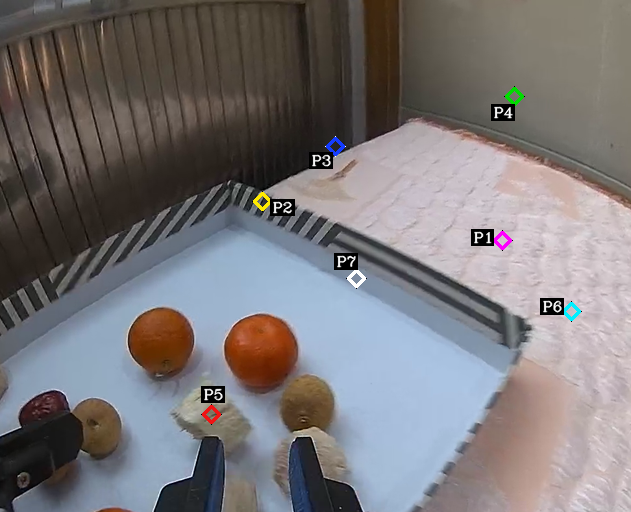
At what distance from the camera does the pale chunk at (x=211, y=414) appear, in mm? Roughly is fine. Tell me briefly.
Looks like 136 millimetres.
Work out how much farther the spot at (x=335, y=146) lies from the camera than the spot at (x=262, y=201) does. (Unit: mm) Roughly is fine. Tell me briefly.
441 millimetres.
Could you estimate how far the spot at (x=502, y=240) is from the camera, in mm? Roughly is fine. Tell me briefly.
311 millimetres, roughly.
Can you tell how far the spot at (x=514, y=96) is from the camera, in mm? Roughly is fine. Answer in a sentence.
I'd say 621 millimetres.
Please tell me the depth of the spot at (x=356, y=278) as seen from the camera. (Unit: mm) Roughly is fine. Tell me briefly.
240 millimetres from the camera.
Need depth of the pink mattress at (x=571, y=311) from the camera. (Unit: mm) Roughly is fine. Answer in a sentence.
It's roughly 241 millimetres from the lens.
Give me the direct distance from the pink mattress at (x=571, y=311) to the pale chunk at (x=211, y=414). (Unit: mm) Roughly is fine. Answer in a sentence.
That's roughly 247 millimetres.
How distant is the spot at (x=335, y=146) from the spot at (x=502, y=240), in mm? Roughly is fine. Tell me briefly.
Estimated: 455 millimetres.
